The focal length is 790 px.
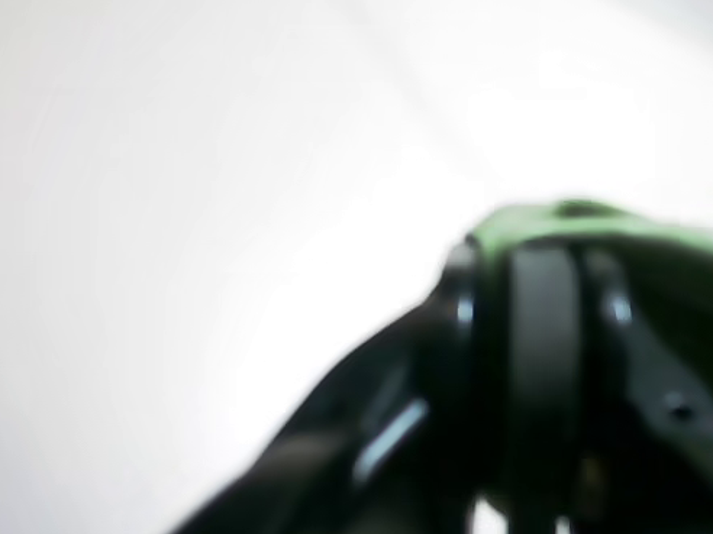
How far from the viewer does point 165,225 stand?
1.126ft

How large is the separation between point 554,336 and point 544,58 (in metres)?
0.38

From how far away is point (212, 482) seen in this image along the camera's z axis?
291mm

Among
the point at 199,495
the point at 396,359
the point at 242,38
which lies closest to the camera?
the point at 396,359

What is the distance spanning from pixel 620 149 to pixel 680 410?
361 mm

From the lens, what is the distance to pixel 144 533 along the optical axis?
0.914ft

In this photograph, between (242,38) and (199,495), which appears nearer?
(199,495)

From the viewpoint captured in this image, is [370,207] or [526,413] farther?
[370,207]

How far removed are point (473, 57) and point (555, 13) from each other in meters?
0.07

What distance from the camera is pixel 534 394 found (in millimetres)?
94

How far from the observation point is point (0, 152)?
34.8cm

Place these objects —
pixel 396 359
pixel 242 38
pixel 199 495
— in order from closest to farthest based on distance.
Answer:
1. pixel 396 359
2. pixel 199 495
3. pixel 242 38

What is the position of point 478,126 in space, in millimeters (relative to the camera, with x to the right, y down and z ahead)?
(64, -71, 403)

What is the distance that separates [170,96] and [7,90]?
0.06 metres

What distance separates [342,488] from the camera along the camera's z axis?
0.08 meters

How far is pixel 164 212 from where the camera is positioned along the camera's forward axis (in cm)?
34.6

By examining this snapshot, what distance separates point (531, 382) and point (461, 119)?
1.061ft

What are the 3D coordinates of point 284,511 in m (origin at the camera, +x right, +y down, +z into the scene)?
(-0.006, 0.022, 0.071)

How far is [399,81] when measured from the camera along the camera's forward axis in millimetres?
409

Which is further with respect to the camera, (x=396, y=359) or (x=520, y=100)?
(x=520, y=100)

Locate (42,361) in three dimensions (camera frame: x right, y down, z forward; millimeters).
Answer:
(-109, 35, 305)

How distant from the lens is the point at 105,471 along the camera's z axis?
11.31 inches

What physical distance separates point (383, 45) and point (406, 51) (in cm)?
1.2
